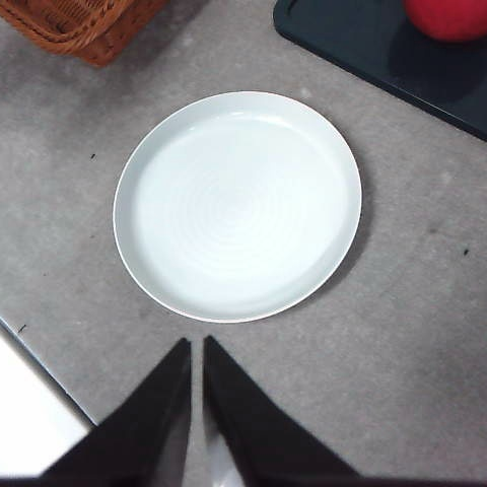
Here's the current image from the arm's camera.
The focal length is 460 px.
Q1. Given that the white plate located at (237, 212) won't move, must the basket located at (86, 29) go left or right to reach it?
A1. right

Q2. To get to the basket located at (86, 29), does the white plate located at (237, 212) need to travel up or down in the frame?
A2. up

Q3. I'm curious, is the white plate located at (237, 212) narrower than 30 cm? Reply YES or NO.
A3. YES

